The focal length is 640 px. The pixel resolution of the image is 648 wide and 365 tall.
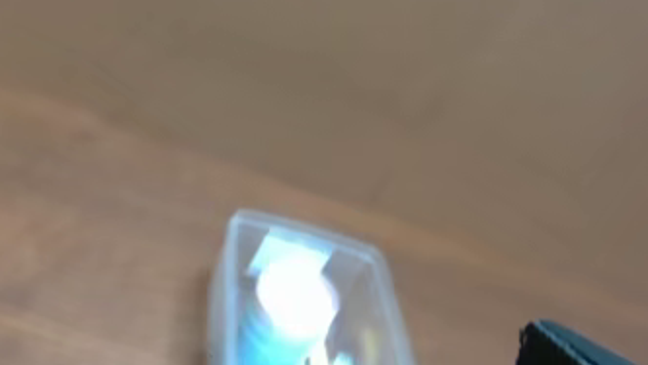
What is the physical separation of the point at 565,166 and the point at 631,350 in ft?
0.942

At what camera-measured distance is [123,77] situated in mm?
847

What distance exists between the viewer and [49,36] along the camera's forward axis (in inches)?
31.43

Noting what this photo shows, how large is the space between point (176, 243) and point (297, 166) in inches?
10.30

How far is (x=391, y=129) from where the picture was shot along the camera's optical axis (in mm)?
937

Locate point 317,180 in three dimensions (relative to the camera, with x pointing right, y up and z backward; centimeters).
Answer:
(-1.4, 0.4, -98.4)

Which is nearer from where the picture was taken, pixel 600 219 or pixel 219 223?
pixel 219 223

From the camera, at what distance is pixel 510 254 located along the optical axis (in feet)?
3.608

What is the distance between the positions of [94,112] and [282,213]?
1.008 feet

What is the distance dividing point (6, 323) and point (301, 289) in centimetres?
28.3

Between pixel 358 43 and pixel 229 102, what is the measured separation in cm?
19.5

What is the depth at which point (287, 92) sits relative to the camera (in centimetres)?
88.5

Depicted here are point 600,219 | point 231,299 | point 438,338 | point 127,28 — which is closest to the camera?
point 231,299

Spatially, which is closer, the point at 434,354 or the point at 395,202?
the point at 434,354

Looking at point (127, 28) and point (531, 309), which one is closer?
point (127, 28)

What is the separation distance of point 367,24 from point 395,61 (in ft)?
0.224

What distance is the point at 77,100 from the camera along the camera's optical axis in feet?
2.833

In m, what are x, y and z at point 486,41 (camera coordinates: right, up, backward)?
(0.208, 0.185, -0.861)

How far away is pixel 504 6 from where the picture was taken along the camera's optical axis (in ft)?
2.729

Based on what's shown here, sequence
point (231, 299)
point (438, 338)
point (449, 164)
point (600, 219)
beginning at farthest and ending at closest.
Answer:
point (600, 219) → point (449, 164) → point (438, 338) → point (231, 299)

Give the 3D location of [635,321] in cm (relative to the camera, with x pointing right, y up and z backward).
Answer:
(47.9, -21.3, -112.2)

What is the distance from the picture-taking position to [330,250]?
74.3 centimetres

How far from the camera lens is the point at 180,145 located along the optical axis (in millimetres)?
918
